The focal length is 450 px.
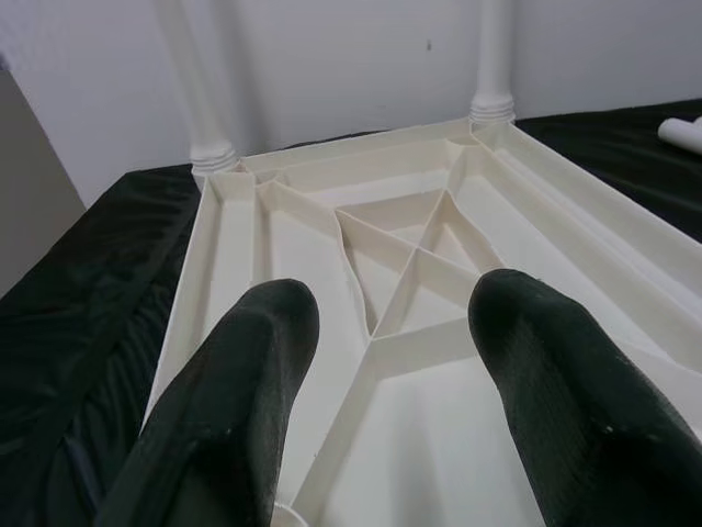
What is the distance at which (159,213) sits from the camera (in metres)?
0.464

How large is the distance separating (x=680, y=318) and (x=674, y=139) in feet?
0.987

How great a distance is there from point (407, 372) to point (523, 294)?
0.595 ft

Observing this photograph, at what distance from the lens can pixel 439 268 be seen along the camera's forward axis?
31.0 centimetres

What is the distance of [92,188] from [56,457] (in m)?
0.453

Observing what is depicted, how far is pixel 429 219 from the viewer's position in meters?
0.356

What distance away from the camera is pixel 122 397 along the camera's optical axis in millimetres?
274

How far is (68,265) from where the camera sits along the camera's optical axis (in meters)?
0.408

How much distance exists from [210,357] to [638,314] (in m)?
0.287

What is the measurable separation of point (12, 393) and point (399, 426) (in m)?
0.256

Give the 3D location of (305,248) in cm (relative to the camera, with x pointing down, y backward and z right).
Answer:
(-1.1, -37.7, -4.1)

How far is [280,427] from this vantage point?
0.075 meters

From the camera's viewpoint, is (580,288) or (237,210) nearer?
(580,288)

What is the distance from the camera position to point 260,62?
527 mm

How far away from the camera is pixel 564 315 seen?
0.074 meters

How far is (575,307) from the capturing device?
0.250ft

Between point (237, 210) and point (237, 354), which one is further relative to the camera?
point (237, 210)

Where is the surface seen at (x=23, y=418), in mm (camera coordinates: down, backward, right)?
(97, -271, -203)

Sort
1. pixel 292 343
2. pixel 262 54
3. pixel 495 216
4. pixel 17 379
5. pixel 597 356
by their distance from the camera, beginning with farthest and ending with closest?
pixel 262 54
pixel 495 216
pixel 17 379
pixel 292 343
pixel 597 356

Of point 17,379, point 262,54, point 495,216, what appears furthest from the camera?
point 262,54

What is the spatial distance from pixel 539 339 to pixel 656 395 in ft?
0.058

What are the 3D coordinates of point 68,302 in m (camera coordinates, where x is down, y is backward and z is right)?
(0.034, -0.364, -0.235)

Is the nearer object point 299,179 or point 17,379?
point 17,379
